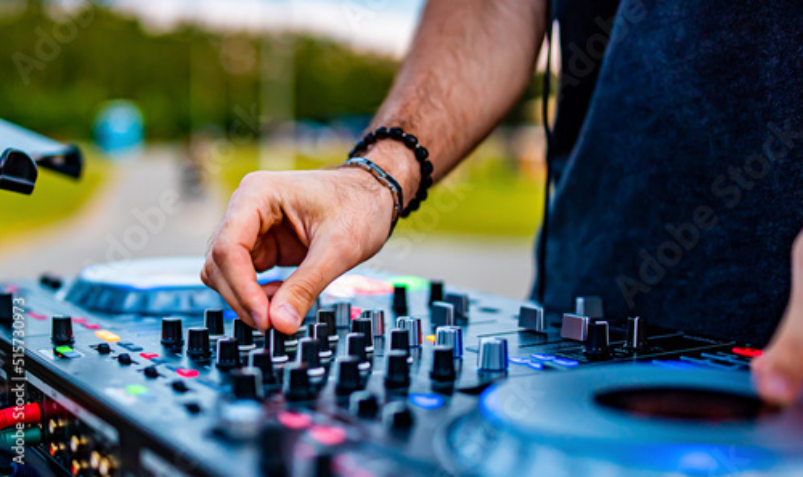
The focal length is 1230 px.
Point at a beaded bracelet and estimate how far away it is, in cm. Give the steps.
Position in the image: (410, 146)
Edge pixels: (376, 129), (427, 193)
Span in the image = √((427 − 376)² + (193 − 129)²) = 82 px
True span ≈ 6.2 cm
Distance = focal length × true span ÷ span in the image = 1230 × 6.2 ÷ 82 = 93.0 cm
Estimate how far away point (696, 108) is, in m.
0.921
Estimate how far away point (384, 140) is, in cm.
93.0
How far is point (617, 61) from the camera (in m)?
0.981
